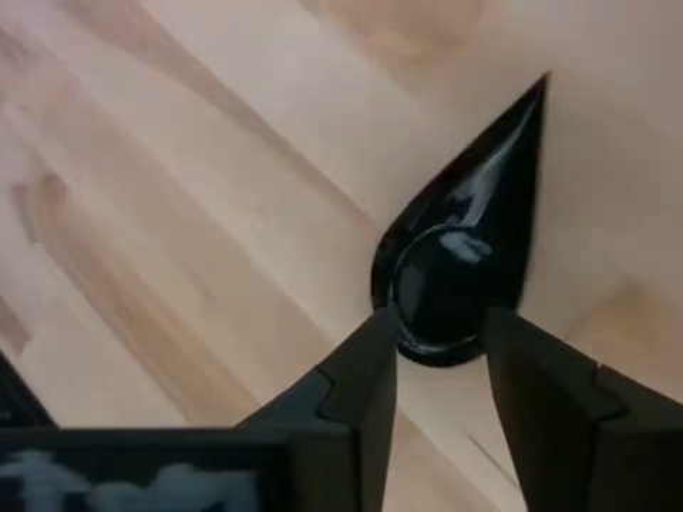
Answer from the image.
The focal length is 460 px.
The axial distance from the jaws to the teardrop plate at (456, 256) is 4.6 cm.
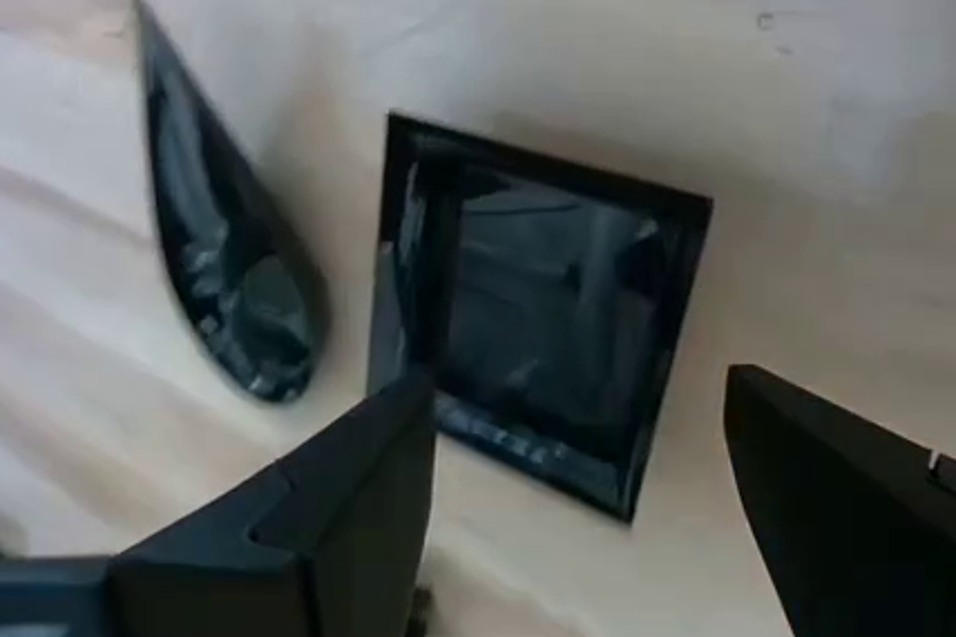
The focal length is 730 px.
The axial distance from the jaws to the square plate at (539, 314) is 3.0 cm.
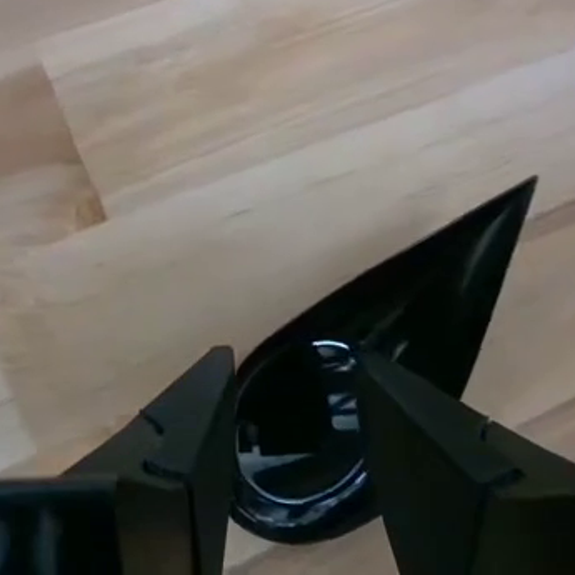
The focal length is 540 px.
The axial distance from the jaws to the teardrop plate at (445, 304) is 1.3 cm.
